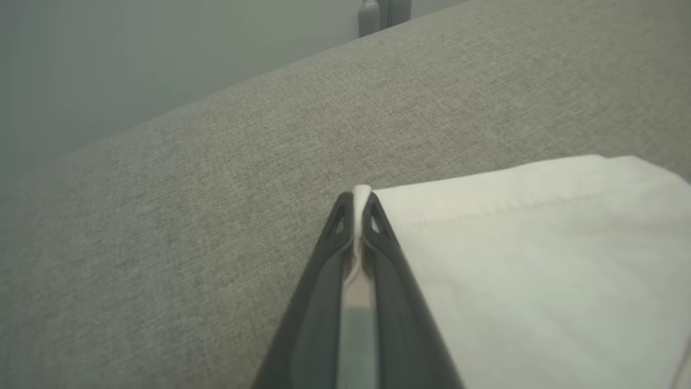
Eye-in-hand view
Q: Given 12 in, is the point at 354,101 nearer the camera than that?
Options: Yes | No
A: Yes
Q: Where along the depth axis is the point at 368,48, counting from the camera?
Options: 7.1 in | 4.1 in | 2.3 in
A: 7.1 in
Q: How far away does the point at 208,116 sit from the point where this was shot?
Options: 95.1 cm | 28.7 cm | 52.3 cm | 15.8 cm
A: 15.8 cm
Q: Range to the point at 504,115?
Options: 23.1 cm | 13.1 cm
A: 13.1 cm
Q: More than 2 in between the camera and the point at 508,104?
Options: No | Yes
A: Yes
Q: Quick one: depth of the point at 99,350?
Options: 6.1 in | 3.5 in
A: 3.5 in
